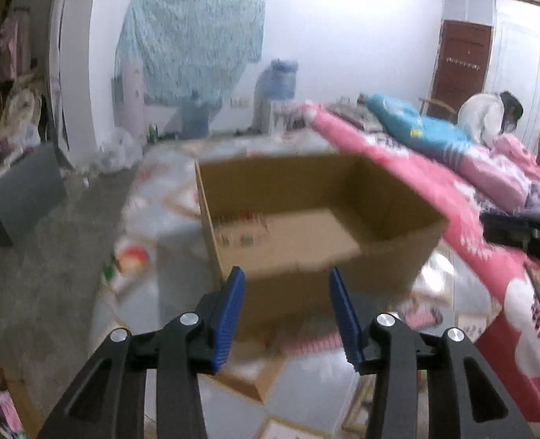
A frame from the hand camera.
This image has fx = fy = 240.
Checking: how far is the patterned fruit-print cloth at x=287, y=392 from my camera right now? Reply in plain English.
The camera sees the patterned fruit-print cloth at x=287, y=392 at a depth of 19.6 centimetres.
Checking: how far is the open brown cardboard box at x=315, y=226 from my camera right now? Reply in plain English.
The camera sees the open brown cardboard box at x=315, y=226 at a depth of 40.5 centimetres.
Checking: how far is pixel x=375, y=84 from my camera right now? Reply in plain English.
The camera sees pixel x=375, y=84 at a depth of 210.5 centimetres.
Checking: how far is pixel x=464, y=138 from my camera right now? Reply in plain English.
The camera sees pixel x=464, y=138 at a depth of 90.1 centimetres.
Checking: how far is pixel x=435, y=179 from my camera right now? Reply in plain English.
The camera sees pixel x=435, y=179 at a depth of 55.0 centimetres.
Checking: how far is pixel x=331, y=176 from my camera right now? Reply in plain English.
The camera sees pixel x=331, y=176 at a depth of 42.1 centimetres.
